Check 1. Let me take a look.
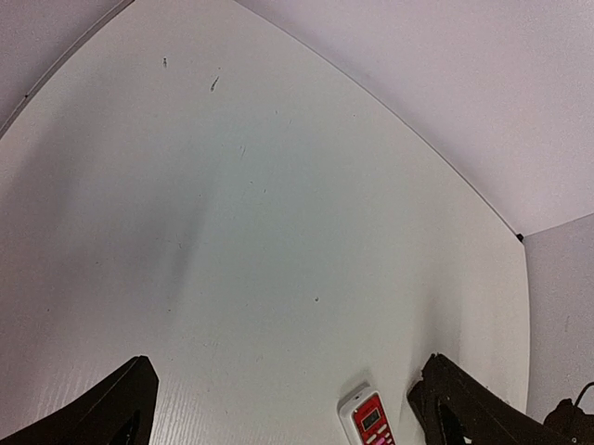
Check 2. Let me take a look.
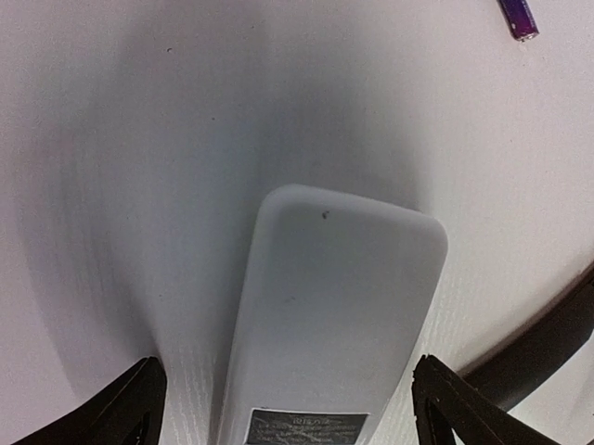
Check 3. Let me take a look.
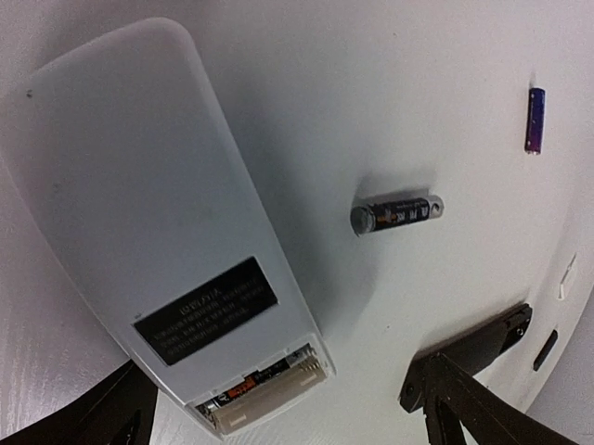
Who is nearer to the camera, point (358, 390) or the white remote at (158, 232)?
The white remote at (158, 232)

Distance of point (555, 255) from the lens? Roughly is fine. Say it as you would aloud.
Twenty-three centimetres

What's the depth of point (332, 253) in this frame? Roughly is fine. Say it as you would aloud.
Eleven centimetres

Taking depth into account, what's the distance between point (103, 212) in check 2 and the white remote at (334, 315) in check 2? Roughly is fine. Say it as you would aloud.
Seven centimetres

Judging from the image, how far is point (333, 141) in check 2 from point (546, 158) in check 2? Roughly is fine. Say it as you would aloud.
Nine centimetres

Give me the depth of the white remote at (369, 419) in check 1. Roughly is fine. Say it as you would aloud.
Twenty-nine centimetres

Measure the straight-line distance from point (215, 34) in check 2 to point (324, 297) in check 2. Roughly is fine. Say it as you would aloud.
Eight centimetres

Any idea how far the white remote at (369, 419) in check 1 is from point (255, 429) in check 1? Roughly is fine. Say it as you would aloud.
Thirteen centimetres

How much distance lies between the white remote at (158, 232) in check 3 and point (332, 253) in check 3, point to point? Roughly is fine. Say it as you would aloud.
Seven centimetres

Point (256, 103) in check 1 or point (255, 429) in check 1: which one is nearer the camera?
Point (255, 429) in check 1

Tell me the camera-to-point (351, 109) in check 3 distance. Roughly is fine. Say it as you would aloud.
Ten centimetres

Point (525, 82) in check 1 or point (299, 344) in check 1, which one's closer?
Point (299, 344) in check 1

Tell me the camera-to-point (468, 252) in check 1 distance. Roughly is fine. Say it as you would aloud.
Fifty-four centimetres

